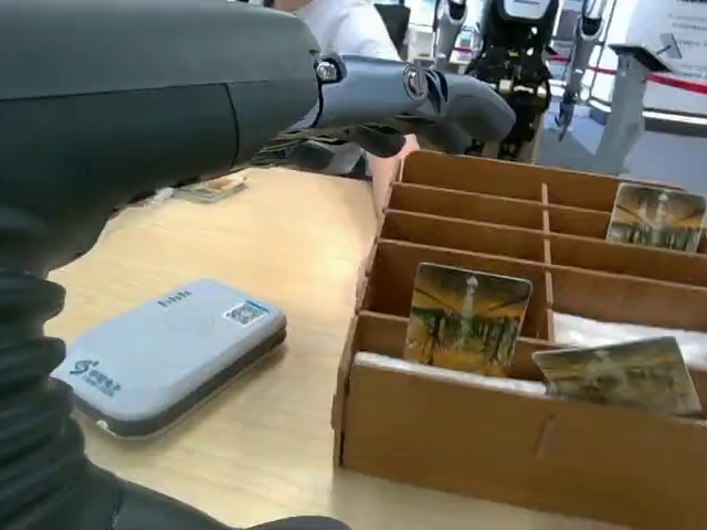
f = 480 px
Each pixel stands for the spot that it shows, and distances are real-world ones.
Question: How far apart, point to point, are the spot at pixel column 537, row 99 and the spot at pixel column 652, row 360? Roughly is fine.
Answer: 2093 millimeters

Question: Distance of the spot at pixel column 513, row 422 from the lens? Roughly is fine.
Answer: 213 millimeters

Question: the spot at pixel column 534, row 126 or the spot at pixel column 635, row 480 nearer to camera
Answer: the spot at pixel column 635, row 480

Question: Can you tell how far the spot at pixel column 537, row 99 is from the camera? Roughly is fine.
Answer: 2013 millimeters

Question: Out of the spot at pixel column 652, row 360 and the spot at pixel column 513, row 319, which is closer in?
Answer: the spot at pixel column 652, row 360

